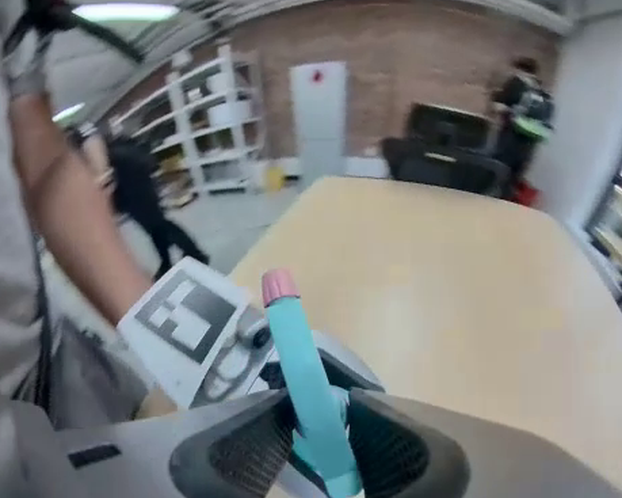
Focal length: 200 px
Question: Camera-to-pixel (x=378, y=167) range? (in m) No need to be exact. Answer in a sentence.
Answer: The estimated depth of pixel (x=378, y=167) from the camera is 2.6 m.

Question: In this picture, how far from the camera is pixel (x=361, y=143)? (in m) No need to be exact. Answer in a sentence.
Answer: Seen from the camera, pixel (x=361, y=143) lies at a depth of 2.5 m.

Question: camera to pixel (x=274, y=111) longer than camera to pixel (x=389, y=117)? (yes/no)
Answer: yes

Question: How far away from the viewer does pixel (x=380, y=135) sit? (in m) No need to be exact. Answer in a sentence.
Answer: In camera coordinates, pixel (x=380, y=135) has a depth of 2.4 m.

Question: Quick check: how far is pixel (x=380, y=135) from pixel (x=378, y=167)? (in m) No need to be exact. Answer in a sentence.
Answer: Pixel (x=378, y=167) lies at a distance from pixel (x=380, y=135) of about 0.4 m.

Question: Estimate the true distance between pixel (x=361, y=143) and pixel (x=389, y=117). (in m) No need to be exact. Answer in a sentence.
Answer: The straight-line distance between pixel (x=361, y=143) and pixel (x=389, y=117) is 0.5 m.

